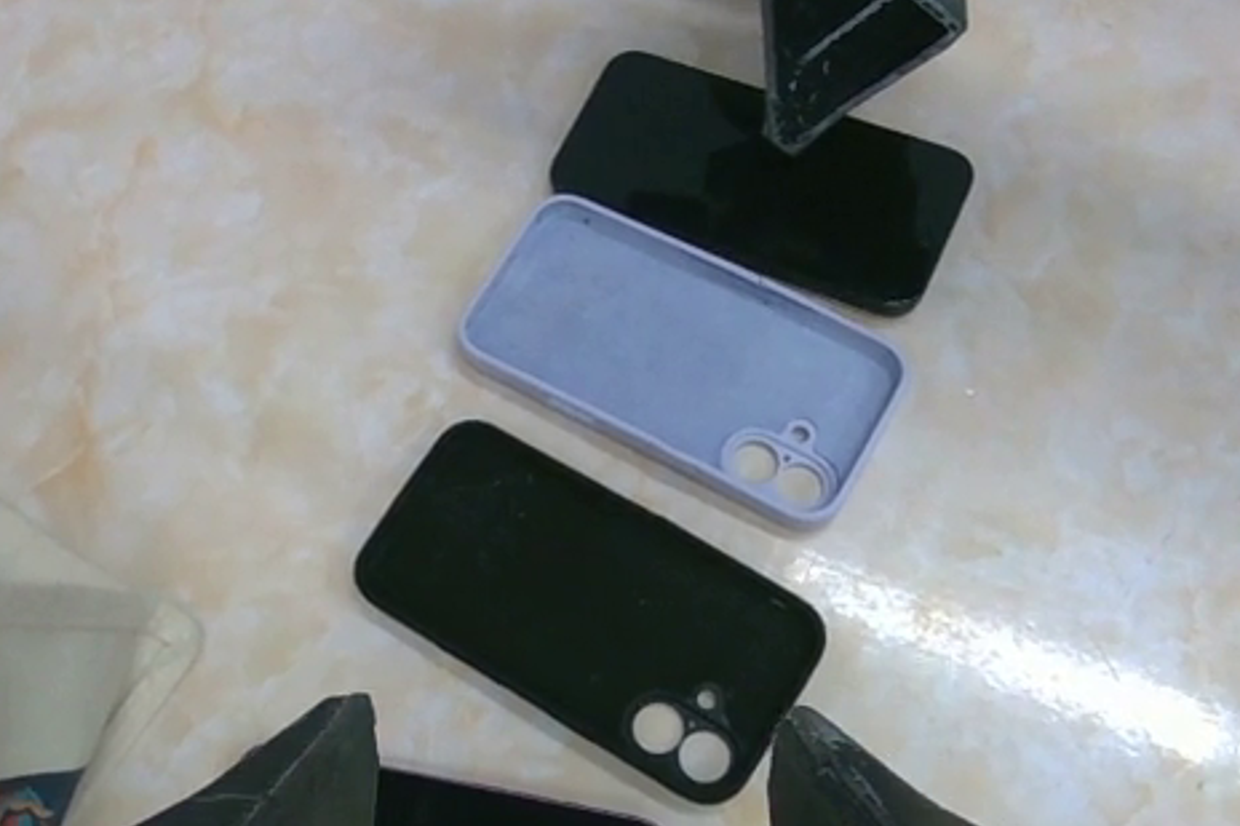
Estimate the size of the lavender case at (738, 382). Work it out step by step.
True size ≈ 15.2 cm
Edge pixels: (501, 264), (869, 448)
Size in the image = √((869 - 501)² + (448 - 264)²) = 411 px
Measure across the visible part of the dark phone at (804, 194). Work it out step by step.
True size ≈ 14.5 cm
Edge pixels: (579, 120), (944, 241)
Size in the image = √((944 - 579)² + (241 - 120)²) = 385 px
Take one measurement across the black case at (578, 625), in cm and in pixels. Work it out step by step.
True size ≈ 7.5 cm
Edge pixels: (533, 701), (647, 511)
Size in the image = √((647 - 533)² + (701 - 511)²) = 222 px
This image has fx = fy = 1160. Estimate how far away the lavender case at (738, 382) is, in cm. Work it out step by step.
Distance = focal length · true size / size in the image = 1160 · 15.2 / 411 = 42.9 cm
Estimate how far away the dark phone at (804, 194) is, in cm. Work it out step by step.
Distance = focal length · true size / size in the image = 1160 · 14.5 / 385 = 43.7 cm
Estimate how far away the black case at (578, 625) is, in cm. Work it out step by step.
Distance = focal length · true size / size in the image = 1160 · 7.5 / 222 = 39.2 cm
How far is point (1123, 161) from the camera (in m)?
0.424
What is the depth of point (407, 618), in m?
0.393
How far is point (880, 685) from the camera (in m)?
0.379
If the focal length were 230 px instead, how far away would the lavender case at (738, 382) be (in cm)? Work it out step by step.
Distance = focal length · true size / size in the image = 230 · 15.2 / 411 = 8.5 cm
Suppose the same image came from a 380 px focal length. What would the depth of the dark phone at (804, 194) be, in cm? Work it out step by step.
Distance = focal length · true size / size in the image = 380 · 14.5 / 385 = 14.3 cm
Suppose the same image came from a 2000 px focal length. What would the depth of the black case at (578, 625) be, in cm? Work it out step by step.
Distance = focal length · true size / size in the image = 2000 · 7.5 / 222 = 67.6 cm
